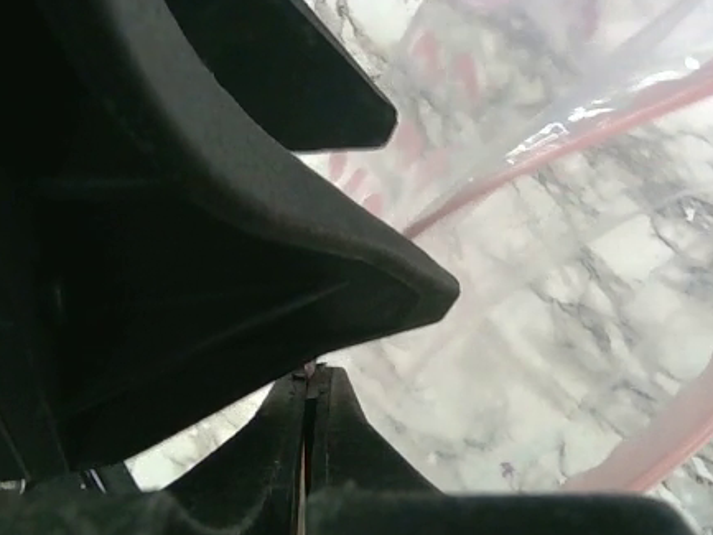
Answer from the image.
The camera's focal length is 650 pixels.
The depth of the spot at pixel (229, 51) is 13 cm.
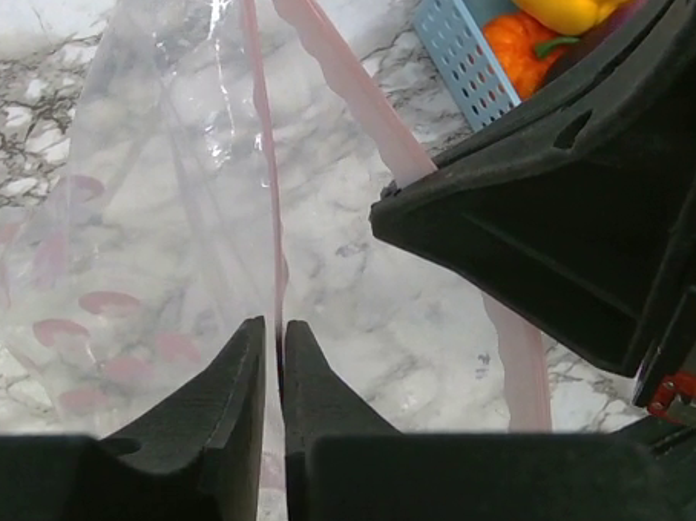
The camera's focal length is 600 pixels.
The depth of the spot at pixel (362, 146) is 46 cm.
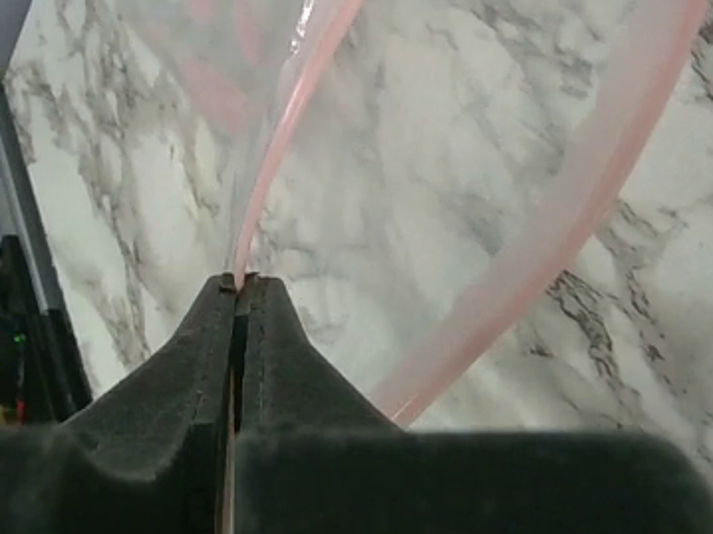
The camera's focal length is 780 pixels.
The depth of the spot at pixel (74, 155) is 52 cm.
